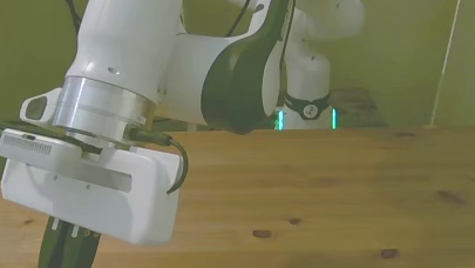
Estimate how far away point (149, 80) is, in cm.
41.3
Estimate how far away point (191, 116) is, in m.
0.48
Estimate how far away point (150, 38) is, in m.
0.40
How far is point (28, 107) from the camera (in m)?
0.43
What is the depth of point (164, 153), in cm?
38.1
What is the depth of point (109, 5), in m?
0.40
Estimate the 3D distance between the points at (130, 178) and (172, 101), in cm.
12.4
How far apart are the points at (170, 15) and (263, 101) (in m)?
0.12
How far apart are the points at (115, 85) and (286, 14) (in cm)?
23.2
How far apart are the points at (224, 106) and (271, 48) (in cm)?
8.2
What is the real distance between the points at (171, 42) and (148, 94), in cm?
5.7
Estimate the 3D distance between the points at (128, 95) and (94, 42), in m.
0.06
